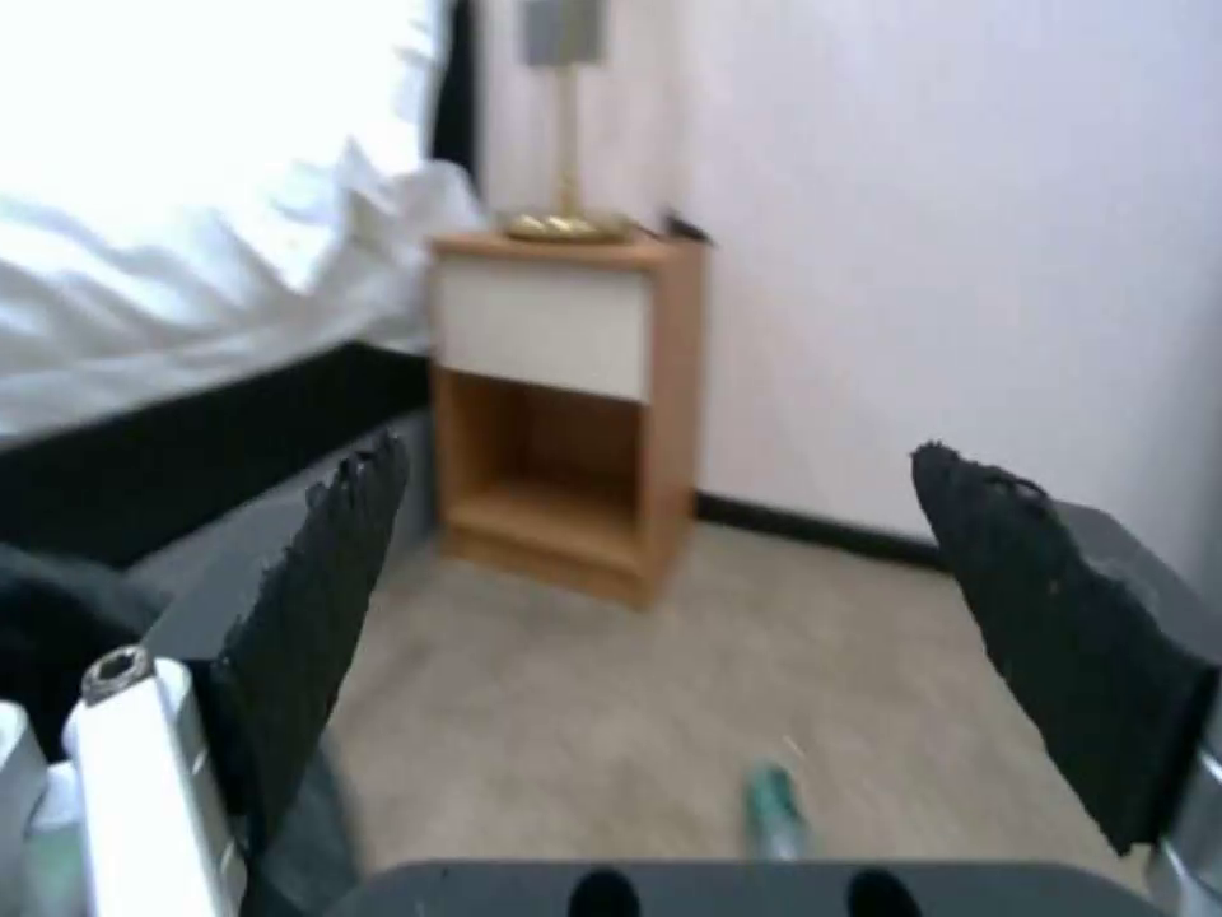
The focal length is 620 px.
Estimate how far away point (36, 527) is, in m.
0.62
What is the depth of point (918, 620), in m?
1.04
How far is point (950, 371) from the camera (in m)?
1.08
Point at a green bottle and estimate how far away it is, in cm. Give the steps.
Location: (774, 805)
Edges: (744, 813), (801, 810)
Size in pixels = √((801 - 744)² + (813 - 810)²) = 57 px
Actual size ≈ 6.0 cm
Distance from the camera = focal length × actual size / size in pixels = 620 × 6.0 / 57 = 65.3 cm
